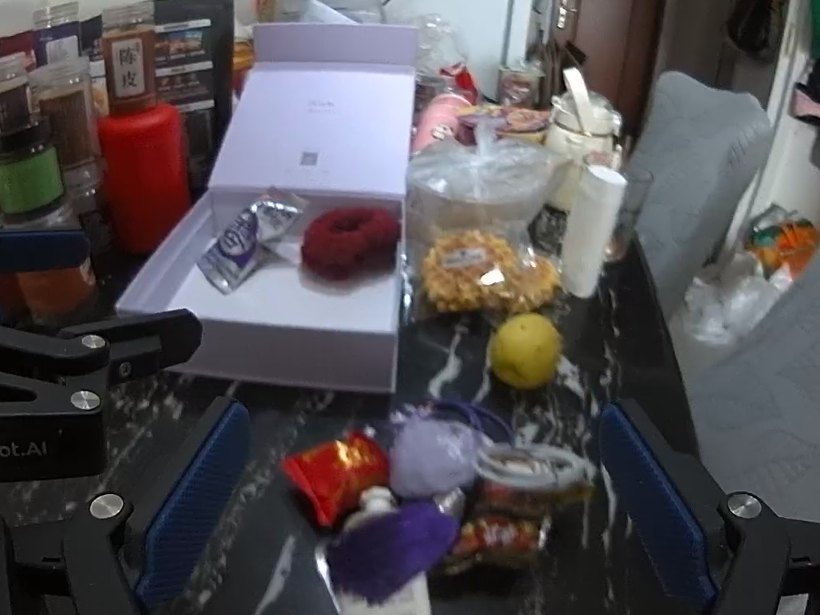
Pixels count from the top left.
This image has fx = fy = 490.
1. Would a ruler show the dark red fluffy scrunchie at pixel (345,243) as wider than 7 cm?
yes
2. At what distance from the camera does the silver-and-purple snack packet at pixel (260,225) appear, in cm? Answer in a sentence.
The camera is 46.8 cm from the silver-and-purple snack packet at pixel (260,225).
3. How do the dark red fluffy scrunchie at pixel (345,243) and the white box at pixel (323,114) compare, which is closer to the camera? Answer in a sentence.
The nearer one is the dark red fluffy scrunchie.
4. Taking depth into account, what's the distance between the dark red fluffy scrunchie at pixel (345,243) and the silver-and-purple snack packet at pixel (260,225), in cm? Answer in a sentence.
I get 9.4 cm.
